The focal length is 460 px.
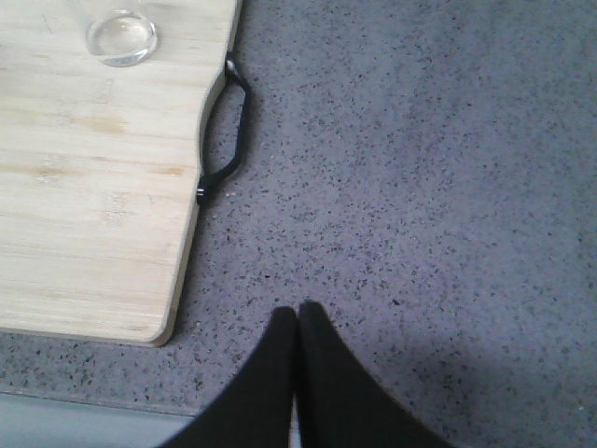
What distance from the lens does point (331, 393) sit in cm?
7.2

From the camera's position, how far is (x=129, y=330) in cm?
21.8

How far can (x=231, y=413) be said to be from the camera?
6.7cm

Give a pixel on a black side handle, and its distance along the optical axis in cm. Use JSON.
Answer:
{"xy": [242, 131], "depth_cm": 28.4}

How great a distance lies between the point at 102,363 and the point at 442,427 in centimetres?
16.9

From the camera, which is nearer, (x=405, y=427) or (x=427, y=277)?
(x=405, y=427)

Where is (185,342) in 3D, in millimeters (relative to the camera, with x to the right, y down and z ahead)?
(-60, 65, 234)

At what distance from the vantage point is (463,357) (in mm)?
237

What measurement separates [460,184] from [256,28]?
18.5 cm

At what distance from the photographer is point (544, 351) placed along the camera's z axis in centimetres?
24.0

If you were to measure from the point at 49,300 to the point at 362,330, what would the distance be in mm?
156

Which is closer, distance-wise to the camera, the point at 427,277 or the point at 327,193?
the point at 427,277

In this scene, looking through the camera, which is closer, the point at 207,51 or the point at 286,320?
the point at 286,320

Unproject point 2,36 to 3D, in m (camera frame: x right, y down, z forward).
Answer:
(-0.199, -0.118, 0.305)

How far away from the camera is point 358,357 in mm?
235

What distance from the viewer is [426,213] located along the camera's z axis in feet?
0.900

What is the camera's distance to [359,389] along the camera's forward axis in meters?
0.073

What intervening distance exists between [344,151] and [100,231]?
0.151 meters
